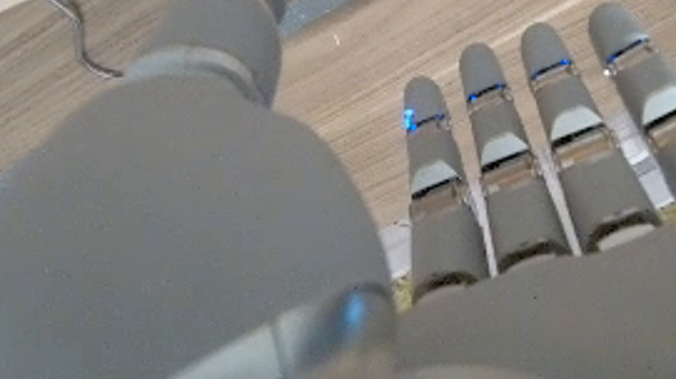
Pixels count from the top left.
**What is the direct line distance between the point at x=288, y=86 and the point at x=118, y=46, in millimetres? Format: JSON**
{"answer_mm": 86}

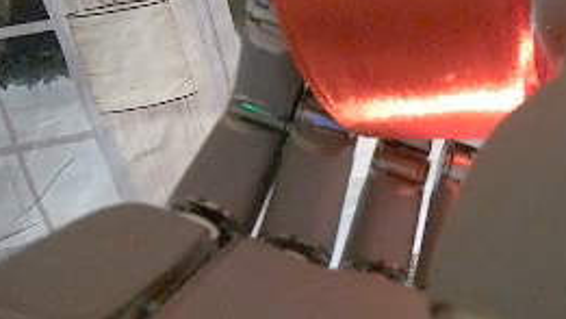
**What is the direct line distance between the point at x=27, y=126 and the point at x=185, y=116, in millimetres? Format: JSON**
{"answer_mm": 178}

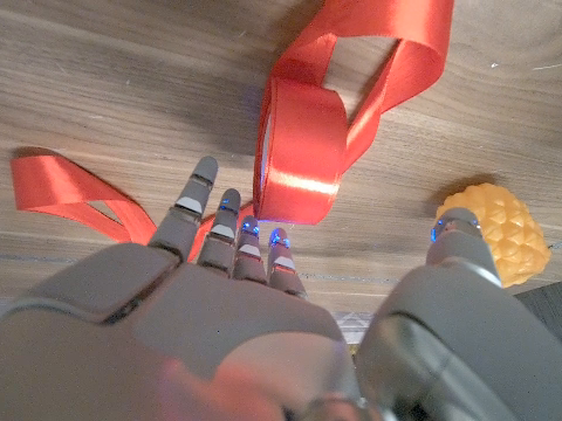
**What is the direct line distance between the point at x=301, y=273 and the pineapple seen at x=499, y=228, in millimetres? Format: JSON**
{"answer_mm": 317}

